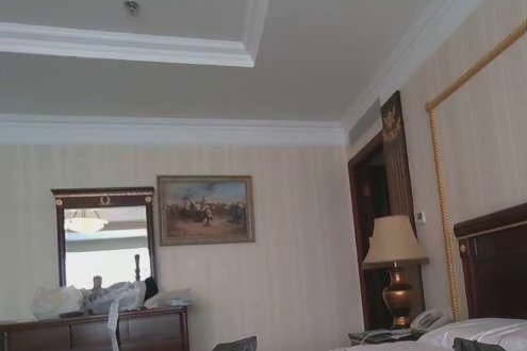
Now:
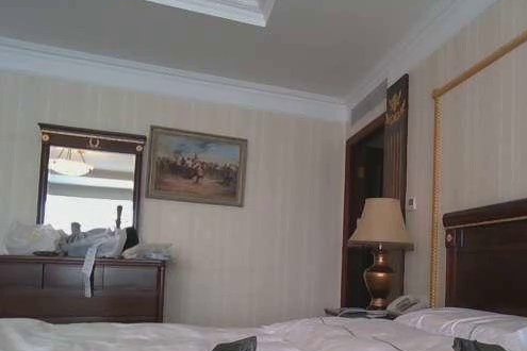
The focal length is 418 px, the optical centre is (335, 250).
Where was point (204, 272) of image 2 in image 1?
[226, 311]
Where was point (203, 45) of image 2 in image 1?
[198, 92]
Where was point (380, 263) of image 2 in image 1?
[398, 281]
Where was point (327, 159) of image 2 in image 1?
[331, 183]
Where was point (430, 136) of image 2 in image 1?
[430, 149]
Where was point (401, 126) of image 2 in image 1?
[400, 142]
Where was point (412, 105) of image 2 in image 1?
[407, 121]
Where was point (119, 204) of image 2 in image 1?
[137, 253]
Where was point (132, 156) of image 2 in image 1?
[143, 208]
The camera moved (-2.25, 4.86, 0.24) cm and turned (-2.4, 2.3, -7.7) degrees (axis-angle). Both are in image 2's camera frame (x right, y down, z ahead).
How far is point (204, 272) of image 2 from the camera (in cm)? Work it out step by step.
Match in image 1: (226, 311)
Lens distortion: small
With the camera's turn undone = (226, 311) rotated by (2.4, -2.3, 7.7) degrees = (202, 278)
Shift in y = 278 − 272 = 6 px, too small to triangulate
Depth ≈ 361.6 cm
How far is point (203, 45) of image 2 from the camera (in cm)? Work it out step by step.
Match in image 1: (198, 92)
Lens distortion: small
With the camera's turn undone = (198, 92) rotated by (2.4, -2.3, 7.7) degrees = (201, 51)
Shift in y = 51 − 45 = 6 px, too small to triangulate
Depth ≈ 312.4 cm
